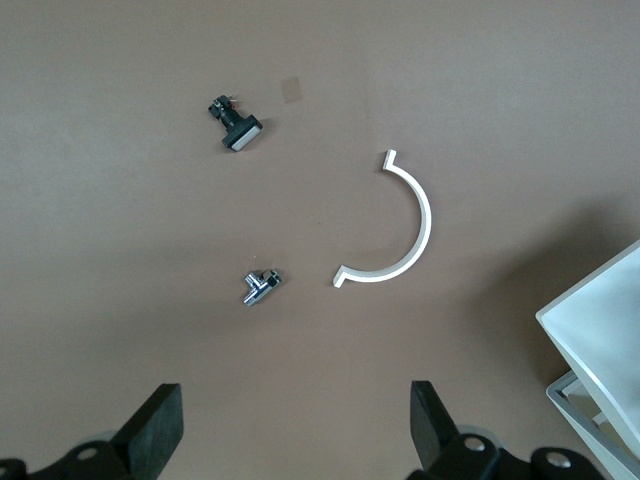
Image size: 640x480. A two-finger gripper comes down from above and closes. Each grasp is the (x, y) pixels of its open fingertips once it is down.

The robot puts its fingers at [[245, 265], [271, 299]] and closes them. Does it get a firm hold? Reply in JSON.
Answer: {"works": true}

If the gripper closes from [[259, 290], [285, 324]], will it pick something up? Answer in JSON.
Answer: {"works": false, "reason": "finger_hits_object"}

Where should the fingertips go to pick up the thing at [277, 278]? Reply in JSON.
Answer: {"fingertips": [[244, 267], [271, 298]]}

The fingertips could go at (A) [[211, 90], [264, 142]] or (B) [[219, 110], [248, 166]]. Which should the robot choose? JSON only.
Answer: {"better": "A", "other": "slips"}

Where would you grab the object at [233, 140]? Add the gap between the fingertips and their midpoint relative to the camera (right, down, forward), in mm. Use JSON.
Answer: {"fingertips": [[215, 142], [245, 108]], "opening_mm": 57, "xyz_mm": [-118, -150, 489]}

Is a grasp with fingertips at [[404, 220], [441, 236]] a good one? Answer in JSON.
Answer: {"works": true}

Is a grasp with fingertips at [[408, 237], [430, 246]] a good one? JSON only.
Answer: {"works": true}

